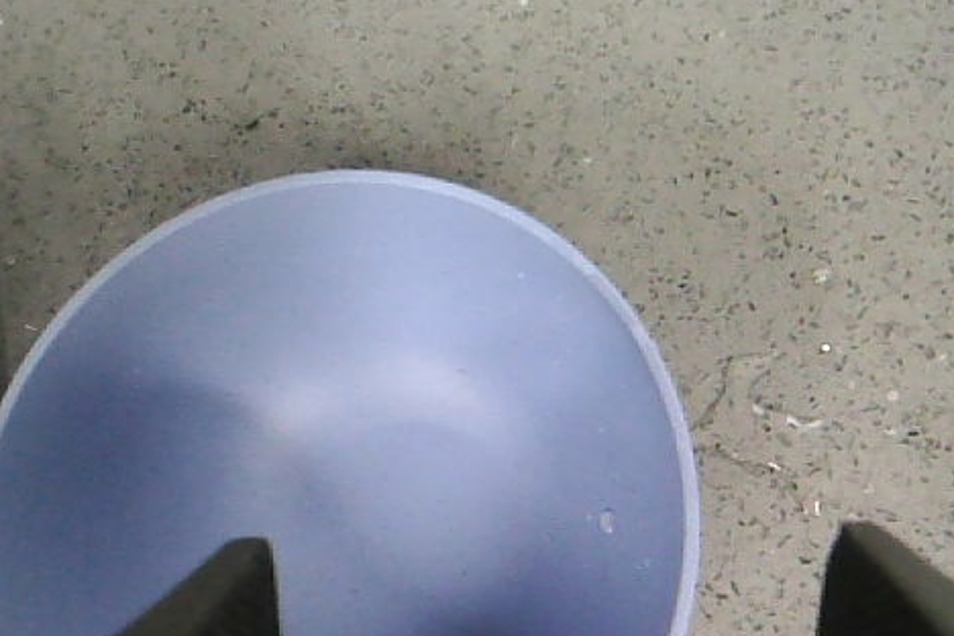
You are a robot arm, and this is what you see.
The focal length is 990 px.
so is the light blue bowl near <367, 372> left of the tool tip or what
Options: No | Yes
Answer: Yes
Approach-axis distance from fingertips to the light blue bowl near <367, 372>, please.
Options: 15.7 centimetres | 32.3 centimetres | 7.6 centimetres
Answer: 15.7 centimetres
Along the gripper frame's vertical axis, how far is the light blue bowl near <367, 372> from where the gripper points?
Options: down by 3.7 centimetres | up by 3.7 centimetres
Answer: down by 3.7 centimetres
